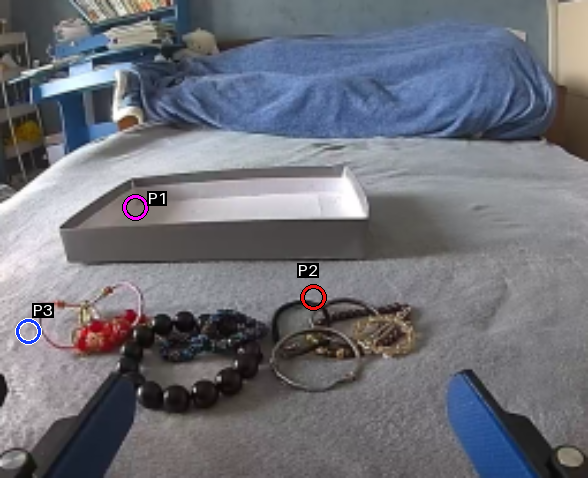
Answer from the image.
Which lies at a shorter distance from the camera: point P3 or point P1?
point P3
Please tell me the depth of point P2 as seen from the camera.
28.1 cm
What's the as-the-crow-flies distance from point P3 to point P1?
27.7 cm
